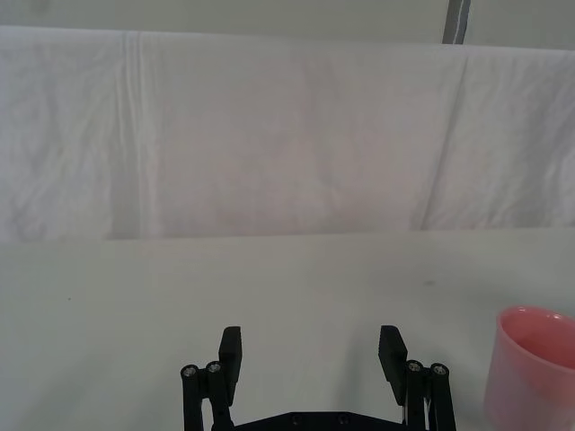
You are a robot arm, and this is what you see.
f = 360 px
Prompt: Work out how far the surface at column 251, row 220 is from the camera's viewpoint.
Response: 61.5 cm.

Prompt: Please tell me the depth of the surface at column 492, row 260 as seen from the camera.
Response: 51.7 cm.

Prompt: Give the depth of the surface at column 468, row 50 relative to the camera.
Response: 53.8 cm.

